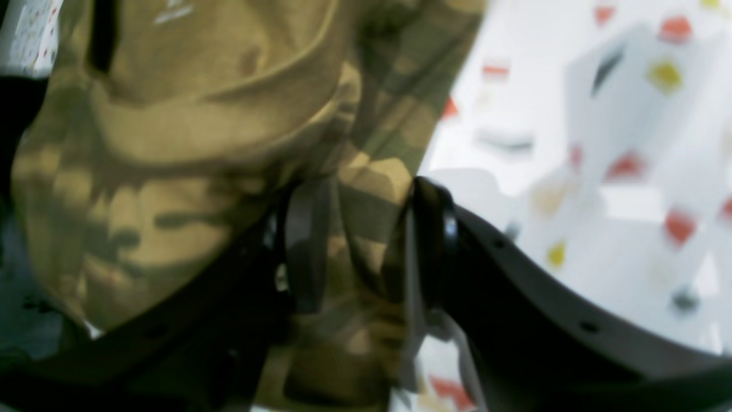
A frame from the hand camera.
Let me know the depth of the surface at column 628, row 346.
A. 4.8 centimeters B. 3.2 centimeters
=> A
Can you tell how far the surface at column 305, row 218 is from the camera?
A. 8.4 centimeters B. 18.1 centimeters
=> A
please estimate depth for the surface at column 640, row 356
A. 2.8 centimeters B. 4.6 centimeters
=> B
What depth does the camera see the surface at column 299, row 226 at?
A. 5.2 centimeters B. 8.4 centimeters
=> B
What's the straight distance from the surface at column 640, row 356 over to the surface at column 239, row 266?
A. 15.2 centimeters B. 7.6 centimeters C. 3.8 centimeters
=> B
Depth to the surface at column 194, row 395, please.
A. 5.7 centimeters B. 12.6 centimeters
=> A
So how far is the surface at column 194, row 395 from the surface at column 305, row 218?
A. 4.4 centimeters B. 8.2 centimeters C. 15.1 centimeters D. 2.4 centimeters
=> A
